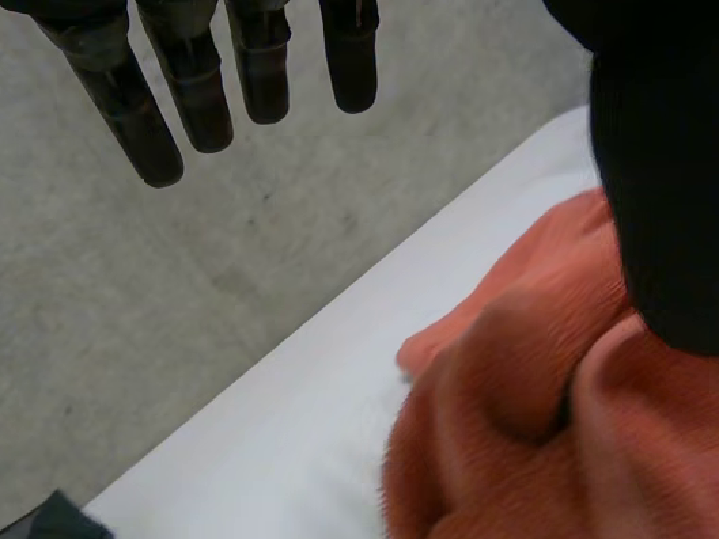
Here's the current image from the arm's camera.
<question>Based on this photo, what's the distance between point column 563, row 167 and point column 575, row 166 (meters)? No need to be exact.</question>
<answer>0.02 m.</answer>
<question>What is the distance between the camera and point column 137, row 220 (meters)? No need to be exact.</question>
<answer>0.64 m.</answer>
<question>Let me know the depth of point column 335, row 488. Answer in meters. No need to be exact.</question>
<answer>0.35 m.</answer>
<question>For this image, determine the depth of point column 563, row 167. Answer in meters. No need to be exact.</question>
<answer>0.65 m.</answer>
<question>Is point column 575, row 166 less than 0.4 m from the camera?</question>
<answer>No.</answer>
<question>Checking: how far is point column 140, row 299 from my camera right now (meters)? No need to be exact.</question>
<answer>0.64 m.</answer>
<question>does the camera sit more than 2 m from point column 201, row 179</question>
<answer>No.</answer>
